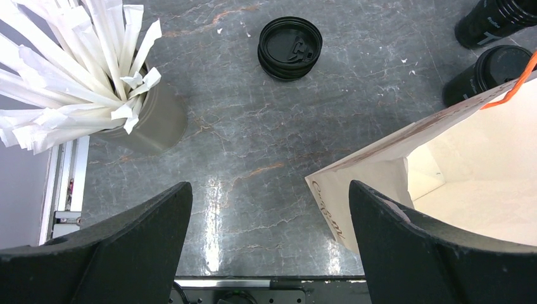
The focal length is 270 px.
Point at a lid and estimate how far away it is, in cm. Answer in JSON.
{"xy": [289, 38], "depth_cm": 41.6}
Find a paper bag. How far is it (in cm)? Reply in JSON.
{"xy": [452, 166], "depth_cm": 40.8}
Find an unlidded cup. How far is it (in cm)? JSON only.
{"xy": [498, 17], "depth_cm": 39.7}
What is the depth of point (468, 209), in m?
0.323
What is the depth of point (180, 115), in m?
0.383
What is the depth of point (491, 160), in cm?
34.3
